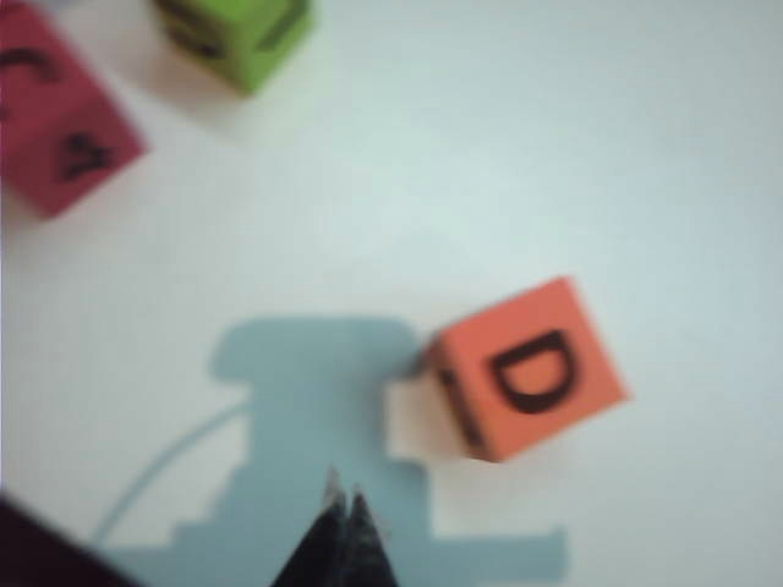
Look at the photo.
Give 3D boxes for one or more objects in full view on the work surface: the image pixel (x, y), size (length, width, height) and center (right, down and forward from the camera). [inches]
red letter cube: [523, 369]; [2.1, 1.9, 2.0]; [1.8, 1.2, 8.6] in

